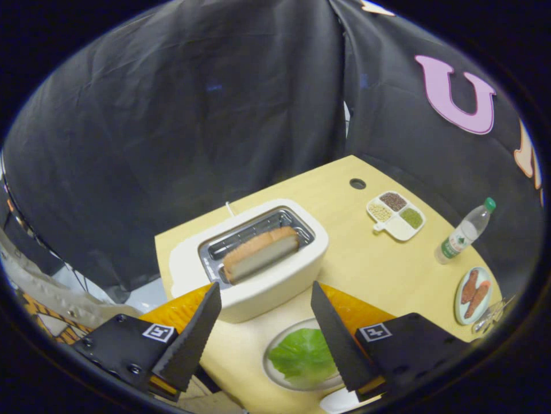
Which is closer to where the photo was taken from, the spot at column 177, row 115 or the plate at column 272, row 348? plate at column 272, row 348
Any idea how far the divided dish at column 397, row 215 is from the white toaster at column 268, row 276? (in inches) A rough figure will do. 16
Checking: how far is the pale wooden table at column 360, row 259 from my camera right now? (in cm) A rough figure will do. 37
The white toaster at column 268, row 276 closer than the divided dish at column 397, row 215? yes
